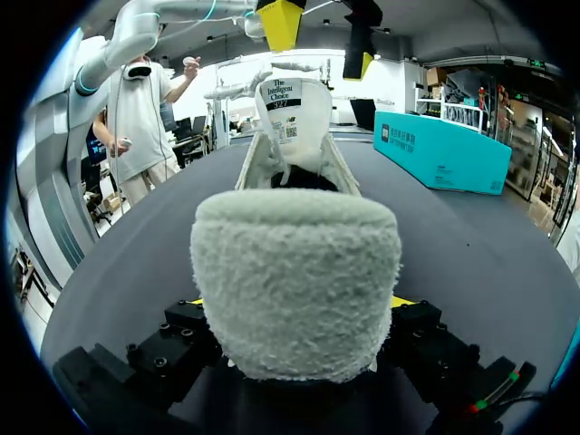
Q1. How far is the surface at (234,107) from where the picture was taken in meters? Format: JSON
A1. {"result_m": 3.38}

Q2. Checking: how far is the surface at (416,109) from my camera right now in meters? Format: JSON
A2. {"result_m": 3.49}

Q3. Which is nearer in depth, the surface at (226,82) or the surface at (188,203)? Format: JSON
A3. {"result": "surface at (188,203)"}

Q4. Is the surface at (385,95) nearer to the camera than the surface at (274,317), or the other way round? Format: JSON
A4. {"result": "surface at (274,317)"}

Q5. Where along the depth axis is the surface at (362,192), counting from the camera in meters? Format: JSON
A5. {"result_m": 0.30}

